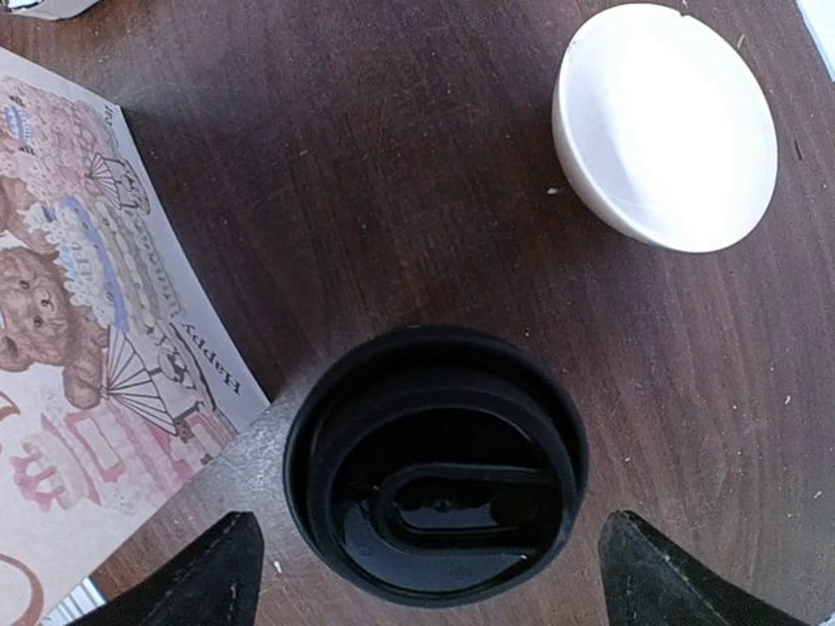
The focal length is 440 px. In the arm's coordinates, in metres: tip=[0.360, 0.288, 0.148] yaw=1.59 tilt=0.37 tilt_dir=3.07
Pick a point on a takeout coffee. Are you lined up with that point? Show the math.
Takeout coffee: at (437, 463)
Where the gripper would land: (429, 515)
Offset right in the image: about 0.002 m
Offset up in the image: about 0.016 m
Image right, in the arm's axes = (cos(yaw), sin(yaw)) = (cos(1.59), sin(1.59)) = (-0.019, 1.000)
Image up, in the arm's axes = (-sin(yaw), cos(yaw)) = (-1.000, -0.019)
Move = offset right * image right + offset up * image up = 0.002 * (-0.019, 1.000) + 0.016 * (-1.000, -0.019) = (-0.016, 0.002) m
Target = tip + move = (0.360, 0.288) + (-0.016, 0.002) = (0.344, 0.290) m
Distance to move = sqrt((-0.016)^2 + 0.002^2) = 0.016 m
Lined up (within 0.02 m)? 0.016 < 0.02, so yes
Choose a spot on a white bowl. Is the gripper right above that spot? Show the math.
White bowl: at (666, 125)
Where the gripper would land: (429, 515)
Offset right in the image: about 0.120 m
Offset up in the image: about 0.137 m
Image right, in the arm's axes = (cos(yaw), sin(yaw)) = (cos(1.59), sin(1.59)) = (-0.019, 1.000)
Image up, in the arm's axes = (-sin(yaw), cos(yaw)) = (-1.000, -0.019)
Move = offset right * image right + offset up * image up = 0.120 * (-0.019, 1.000) + 0.137 * (-1.000, -0.019) = (-0.139, 0.117) m
Target = tip + move = (0.360, 0.288) + (-0.139, 0.117) = (0.221, 0.405) m
Distance to move = sqrt((-0.139)^2 + 0.117^2) = 0.182 m
Lined up (within 0.02 m)? 0.182 >= 0.02, so no
